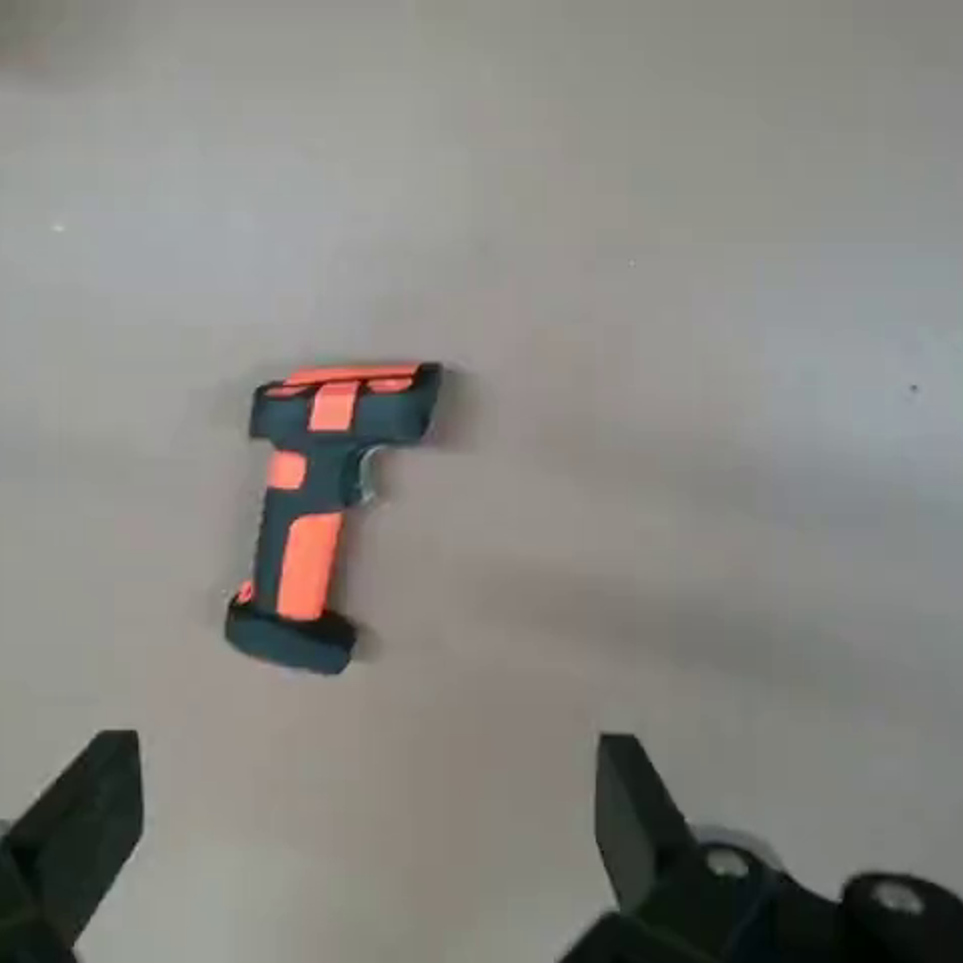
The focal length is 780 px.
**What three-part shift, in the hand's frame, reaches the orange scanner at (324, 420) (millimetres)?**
You'd move 45mm left, 56mm up and 268mm forward.

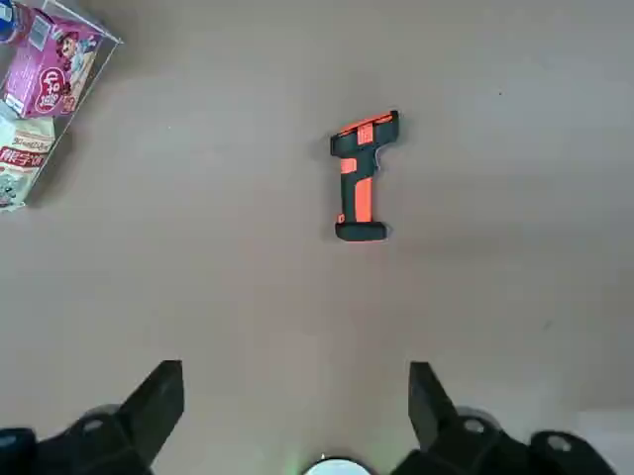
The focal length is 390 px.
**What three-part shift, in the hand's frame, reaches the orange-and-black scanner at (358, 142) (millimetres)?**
You'd move 57mm right, 142mm up and 414mm forward.

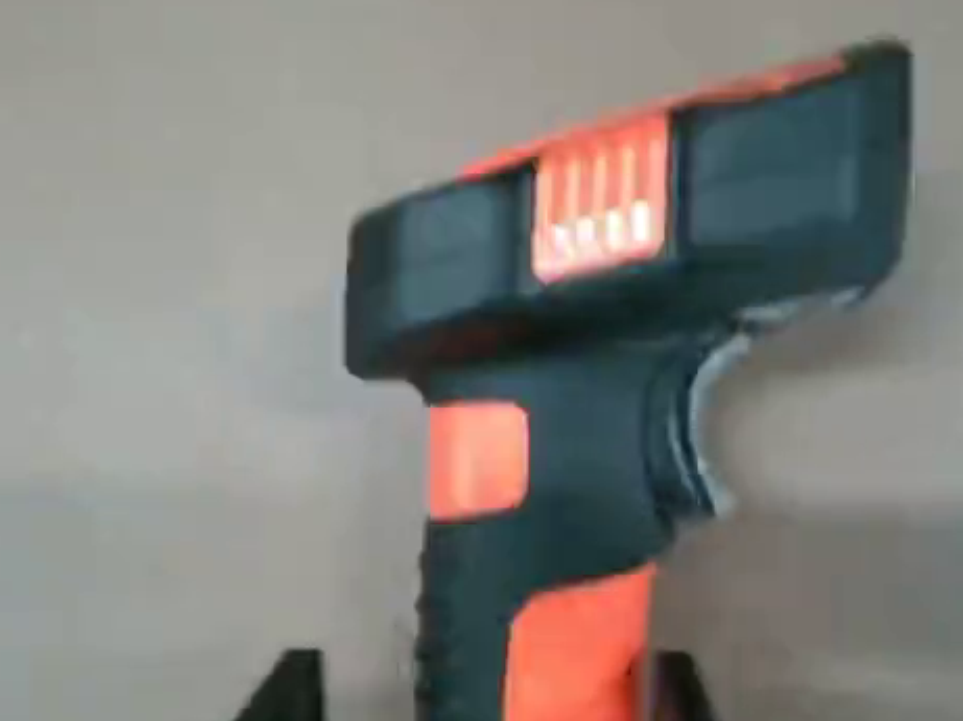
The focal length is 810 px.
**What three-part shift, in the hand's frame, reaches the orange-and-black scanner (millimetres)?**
You'd move 12mm right, 73mm up and 25mm back.

